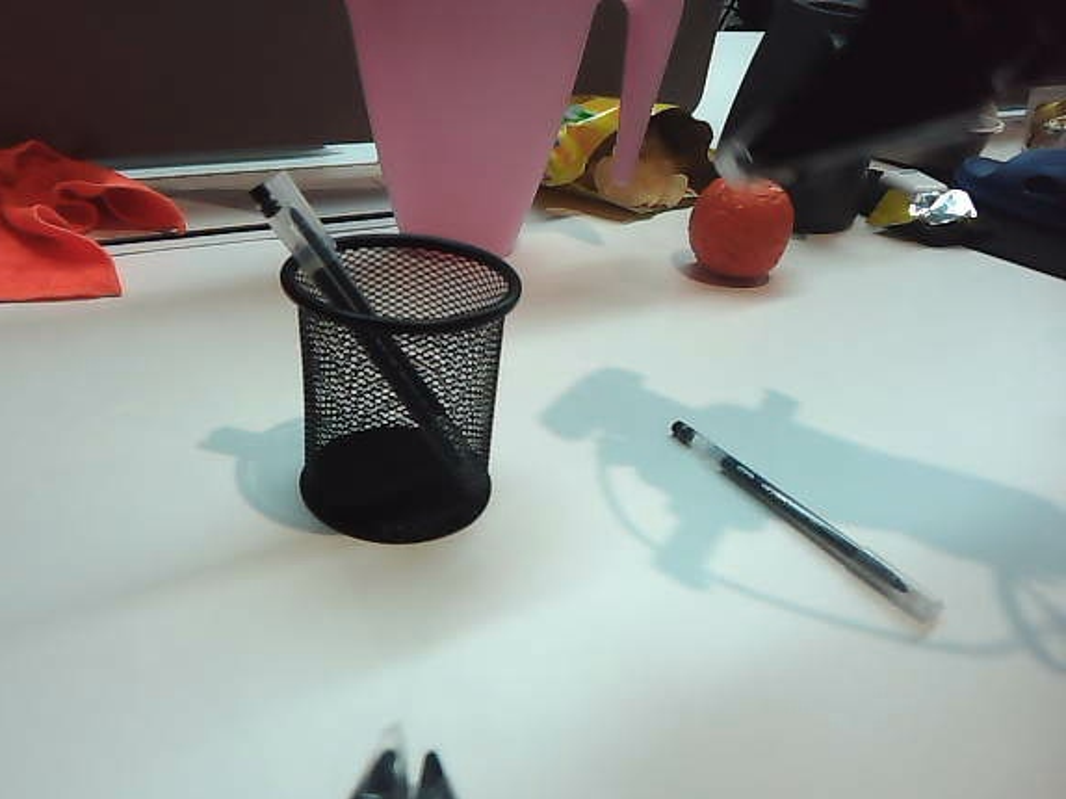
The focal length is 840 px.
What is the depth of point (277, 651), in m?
0.286
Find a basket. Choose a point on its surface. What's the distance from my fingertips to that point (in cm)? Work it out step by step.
Where the fingertips would meet: pixel (405, 786), depth ≈ 9.5 cm
Basket: pixel (403, 391), depth ≈ 30.6 cm
Ahead = object depth - fingertip depth = 30.6 - 9.5 = 21.1 cm
Right of the fingertips ≈ -2.1 cm
Down from the fingertips ≈ -5.9 cm
Straight-line distance = sqrt(ahead^2 + right^2 + down^2) = sqrt(21.1^2 + (-2.1)^2 + (-5.9)^2) = 22.0 cm
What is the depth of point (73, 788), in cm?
23.8
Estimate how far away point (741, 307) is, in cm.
57.2
